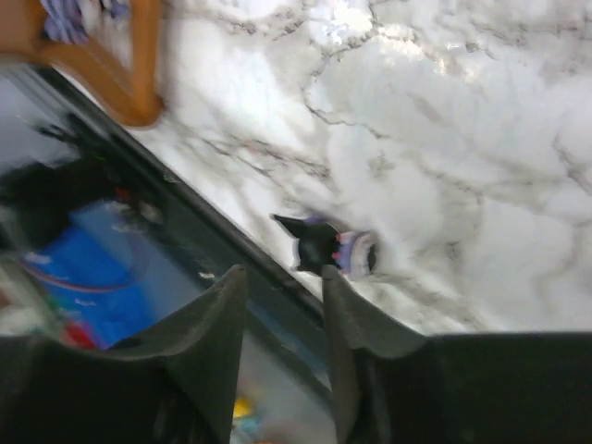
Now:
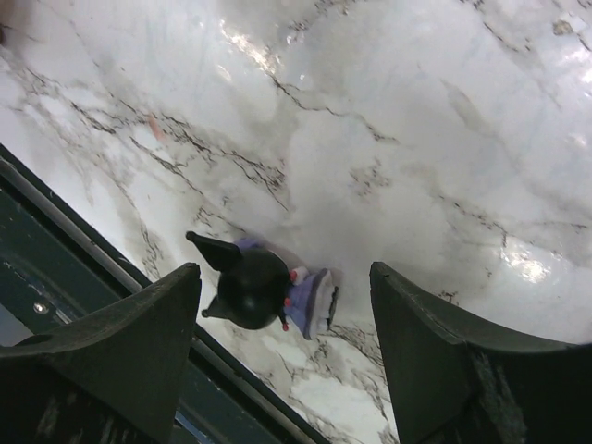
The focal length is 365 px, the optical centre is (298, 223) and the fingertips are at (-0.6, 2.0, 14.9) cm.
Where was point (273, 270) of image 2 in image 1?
[327, 236]
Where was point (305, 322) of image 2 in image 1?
[349, 270]
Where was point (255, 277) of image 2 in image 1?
[317, 242]
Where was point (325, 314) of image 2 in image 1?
[364, 262]
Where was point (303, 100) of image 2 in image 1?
[328, 118]
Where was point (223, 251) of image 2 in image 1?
[295, 225]
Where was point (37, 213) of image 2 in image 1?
[197, 213]
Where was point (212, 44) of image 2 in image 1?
[271, 92]
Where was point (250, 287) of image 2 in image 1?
[314, 248]
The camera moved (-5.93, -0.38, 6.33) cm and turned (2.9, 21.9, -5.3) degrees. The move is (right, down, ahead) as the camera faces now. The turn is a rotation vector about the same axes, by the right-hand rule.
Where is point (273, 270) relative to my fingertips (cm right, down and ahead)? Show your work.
Match in image 1: (327, 236)
Lens distortion: small
Corrected for the turn = (327, 236) rotated by (-2.9, -21.9, 5.3) degrees = (182, 252)
Disparity in x = 182 - 273 = -91 px
Pixels from centre = 182 - 298 = -116 px
Depth = (focal length · move right - pixels from centre · move ahead) / disparity = (365 · (-5.93) - (-116) · 6.33) / (-91) = (-2164.45 - (-734.28)) / (-91) = -1430.17 / (-91) = 15.7 cm
Right of the camera = (x - centre x) · depth / focal length = (273 - 298) · 15.7 / 365 = -1.1 cm
Down from the camera = (y - centre y) · depth / focal length = (270 - 223) · 15.7 / 365 = 2.0 cm
Offset = (right, down, depth) - fingertips = (-1.1, 2.0, 15.7) - (-0.6, 2.0, 14.9) = (-0.5, 0.0, 0.8) cm
Would the fingertips close on that exact spot? yes
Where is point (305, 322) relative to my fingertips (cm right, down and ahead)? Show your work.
Match in image 1: (349, 270)
Lens distortion: small
Corrected for the turn = (349, 270) rotated by (-2.9, -21.9, 5.3) degrees = (202, 288)
Disparity in x = 202 - 305 = -103 px
Pixels from centre = 202 - 298 = -96 px
Depth = (focal length · move right - pixels from centre · move ahead) / disparity = (365 · (-5.93) - (-96) · 6.33) / (-103) = (-2164.45 - (-607.68)) / (-103) = -1556.77 / (-103) = 15.1 cm
Right of the camera = (x - centre x) · depth / focal length = (305 - 298) · 15.1 / 365 = 0.3 cm
Down from the camera = (y - centre y) · depth / focal length = (322 - 223) · 15.1 / 365 = 4.1 cm
Offset = (right, down, depth) - fingertips = (0.3, 4.1, 15.1) - (-0.6, 2.0, 14.9) = (0.9, 2.1, 0.2) cm
Would the fingertips close on that exact spot? maybe
